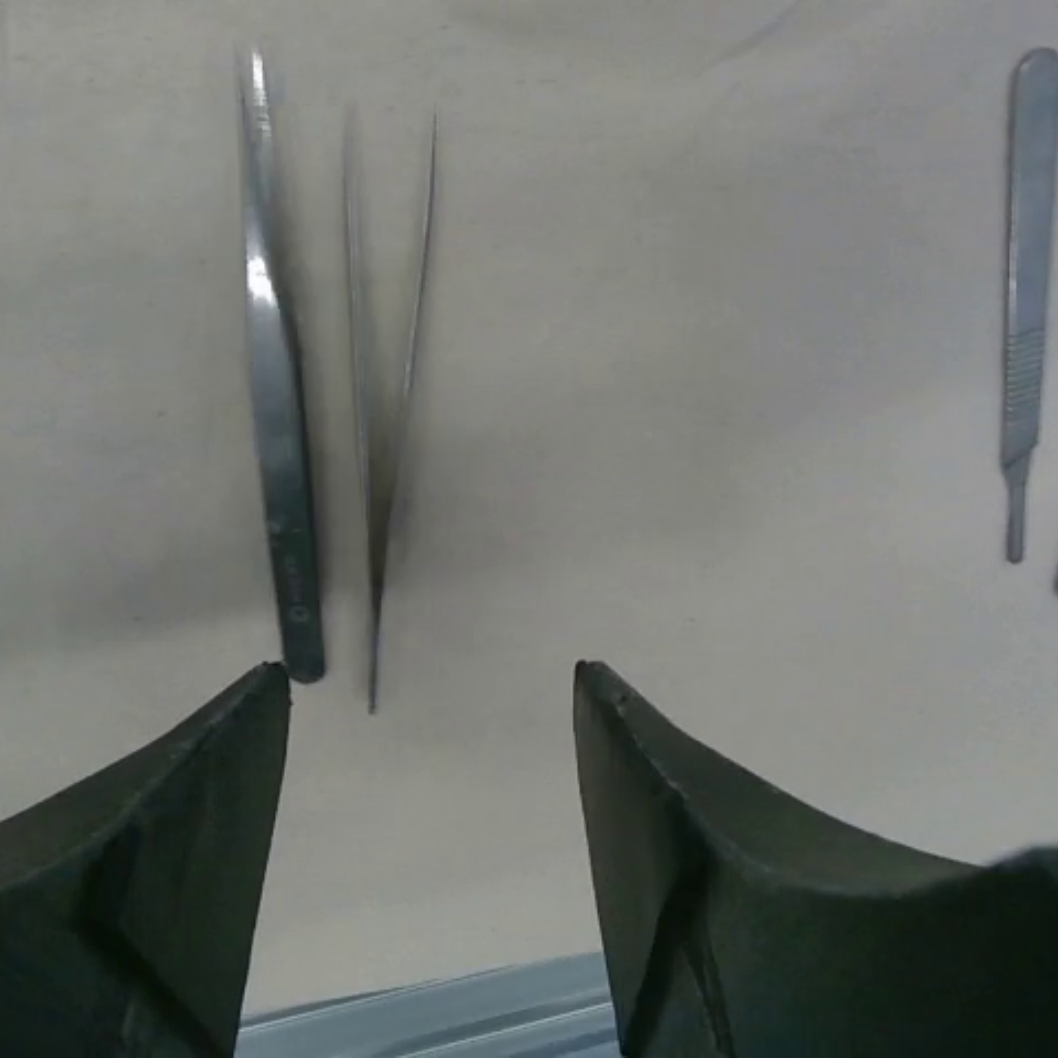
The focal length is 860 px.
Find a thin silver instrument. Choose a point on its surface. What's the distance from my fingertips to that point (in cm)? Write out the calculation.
Where the fingertips would meet: pixel (431, 678), depth ≈ 14.8 cm
Thin silver instrument: pixel (1034, 111), depth ≈ 18.4 cm
Ahead = object depth − fingertip depth = 18.4 − 14.8 = 3.6 cm
Right of the fingertips ≈ 12.9 cm
Down from the fingertips ≈ -11.7 cm
Total distance = √(ahead² + right² + down²) = √(3.6² + 12.9² + (-11.7)²) = 17.8 cm
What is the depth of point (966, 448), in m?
0.22
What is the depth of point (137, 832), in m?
0.08
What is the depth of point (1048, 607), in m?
0.24
